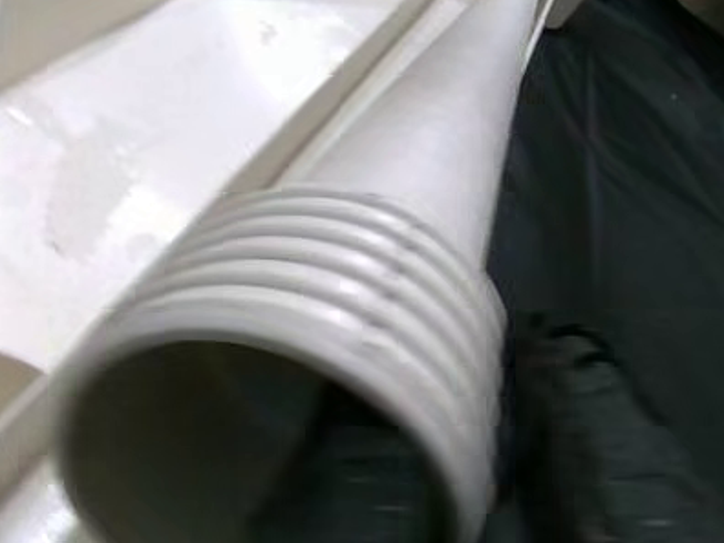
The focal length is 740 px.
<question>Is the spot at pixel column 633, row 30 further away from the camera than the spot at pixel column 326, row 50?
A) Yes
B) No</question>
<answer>A</answer>
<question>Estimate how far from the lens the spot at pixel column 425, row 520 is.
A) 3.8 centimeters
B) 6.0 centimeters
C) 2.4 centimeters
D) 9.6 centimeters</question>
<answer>B</answer>
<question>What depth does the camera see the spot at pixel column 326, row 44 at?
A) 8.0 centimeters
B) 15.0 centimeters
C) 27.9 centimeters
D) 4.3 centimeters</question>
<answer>C</answer>
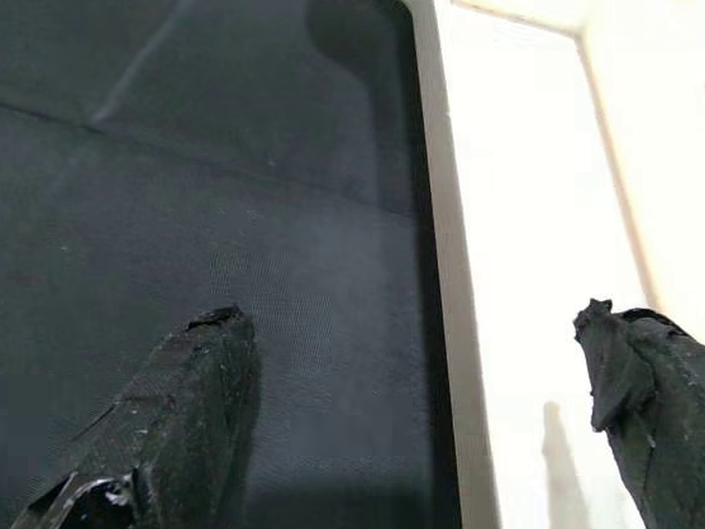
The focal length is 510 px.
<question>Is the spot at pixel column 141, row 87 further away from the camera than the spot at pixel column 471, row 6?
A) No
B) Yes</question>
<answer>A</answer>
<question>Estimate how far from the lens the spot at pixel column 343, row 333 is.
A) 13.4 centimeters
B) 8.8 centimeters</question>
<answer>A</answer>
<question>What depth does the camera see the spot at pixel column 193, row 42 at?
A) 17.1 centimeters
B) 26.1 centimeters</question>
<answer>A</answer>
